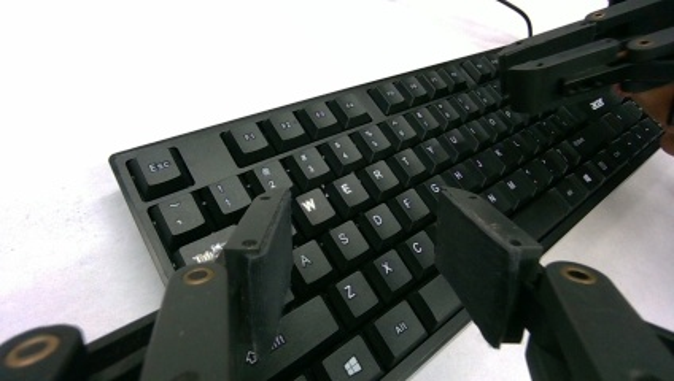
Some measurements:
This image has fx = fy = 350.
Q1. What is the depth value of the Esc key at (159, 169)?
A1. Around 130 millimeters

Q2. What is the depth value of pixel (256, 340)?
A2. Around 73 millimeters

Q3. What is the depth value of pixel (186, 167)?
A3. Around 139 millimeters

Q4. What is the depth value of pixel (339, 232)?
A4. Around 141 millimeters

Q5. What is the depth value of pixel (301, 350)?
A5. Around 116 millimeters

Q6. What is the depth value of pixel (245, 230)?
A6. Around 77 millimeters

